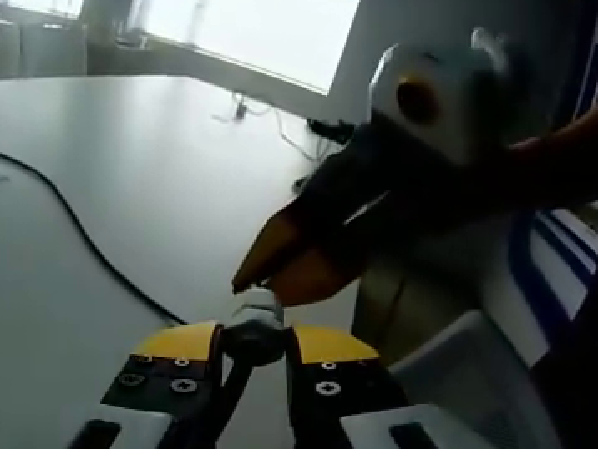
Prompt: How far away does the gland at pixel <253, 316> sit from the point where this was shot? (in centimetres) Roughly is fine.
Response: The camera sees the gland at pixel <253, 316> at a depth of 12 centimetres.

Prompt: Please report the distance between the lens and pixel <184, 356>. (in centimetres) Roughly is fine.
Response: Seen from the camera, pixel <184, 356> lies at a depth of 10 centimetres.

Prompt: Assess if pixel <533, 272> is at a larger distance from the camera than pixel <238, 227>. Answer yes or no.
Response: Yes

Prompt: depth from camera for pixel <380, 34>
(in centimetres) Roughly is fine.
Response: Measured from the camera, pixel <380, 34> is 206 centimetres away.

